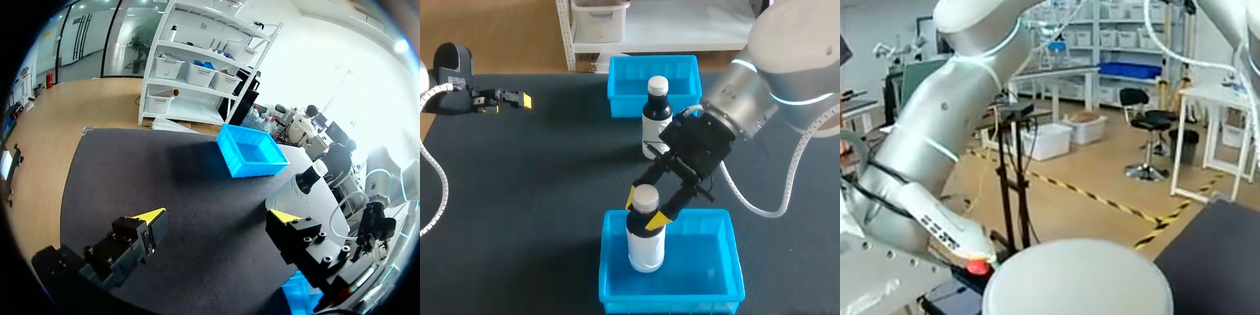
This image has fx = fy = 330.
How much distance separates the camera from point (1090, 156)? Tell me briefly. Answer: Looks like 2.84 m.
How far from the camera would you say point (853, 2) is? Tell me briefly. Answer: Looks like 4.80 m.
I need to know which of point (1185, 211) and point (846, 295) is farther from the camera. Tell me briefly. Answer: Looks like point (1185, 211).
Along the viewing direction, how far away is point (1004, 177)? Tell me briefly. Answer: Roughly 1.46 m from the viewpoint.
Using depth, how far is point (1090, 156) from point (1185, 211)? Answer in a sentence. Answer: They're about 1.09 m apart.
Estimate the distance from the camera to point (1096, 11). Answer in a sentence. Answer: That's 4.65 m.
